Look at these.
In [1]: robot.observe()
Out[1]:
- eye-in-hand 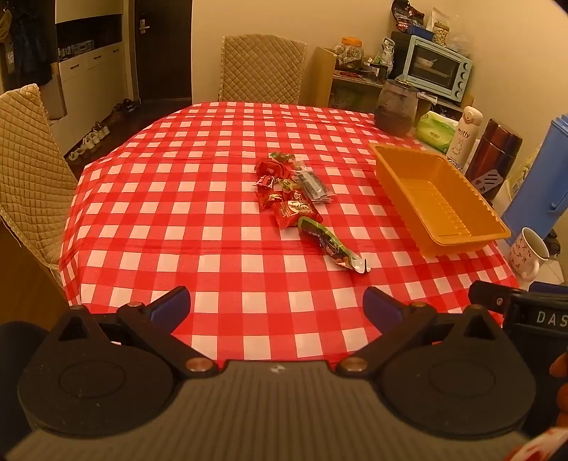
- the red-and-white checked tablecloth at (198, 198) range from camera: 41.9 cm.
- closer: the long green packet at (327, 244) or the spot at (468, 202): The long green packet at (327, 244).
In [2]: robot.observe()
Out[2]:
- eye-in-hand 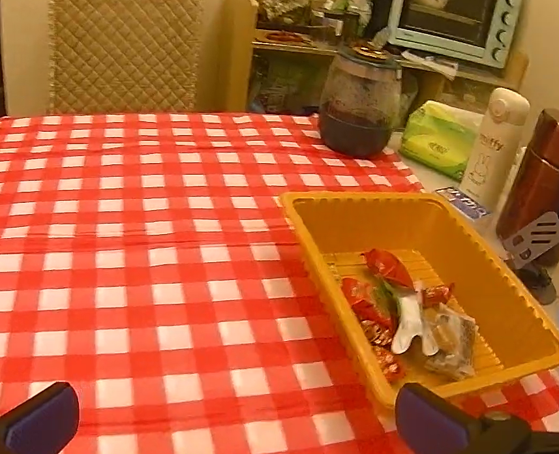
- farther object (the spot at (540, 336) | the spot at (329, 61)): The spot at (329, 61).
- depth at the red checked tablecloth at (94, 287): 44.1 cm.
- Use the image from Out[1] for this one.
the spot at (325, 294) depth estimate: 31.0 cm.
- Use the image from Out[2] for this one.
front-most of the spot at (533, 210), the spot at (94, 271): The spot at (94, 271).
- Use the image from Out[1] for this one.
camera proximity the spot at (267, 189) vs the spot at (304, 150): The spot at (267, 189).
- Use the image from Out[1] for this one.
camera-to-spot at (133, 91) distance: 260.6 cm.
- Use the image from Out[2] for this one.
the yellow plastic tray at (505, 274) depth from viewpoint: 46.1 cm.
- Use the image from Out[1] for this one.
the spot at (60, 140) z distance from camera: 158.3 cm.
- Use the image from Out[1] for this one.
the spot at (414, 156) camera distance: 50.7 cm.
